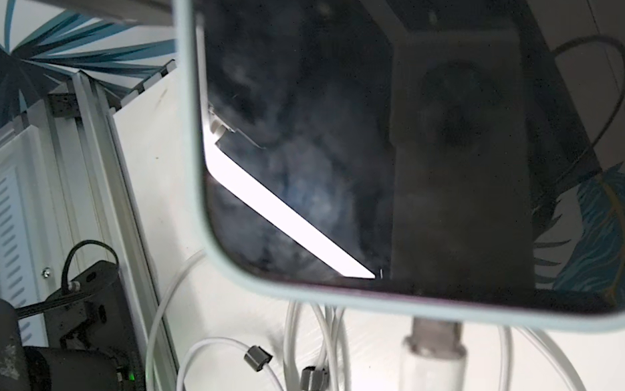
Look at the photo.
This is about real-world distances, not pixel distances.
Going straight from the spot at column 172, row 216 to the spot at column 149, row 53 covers 8 in.
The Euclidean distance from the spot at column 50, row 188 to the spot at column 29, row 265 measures 3 in.
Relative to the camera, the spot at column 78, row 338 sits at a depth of 16 in.
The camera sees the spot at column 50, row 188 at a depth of 20 in.
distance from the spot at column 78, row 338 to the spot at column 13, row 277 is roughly 5 in
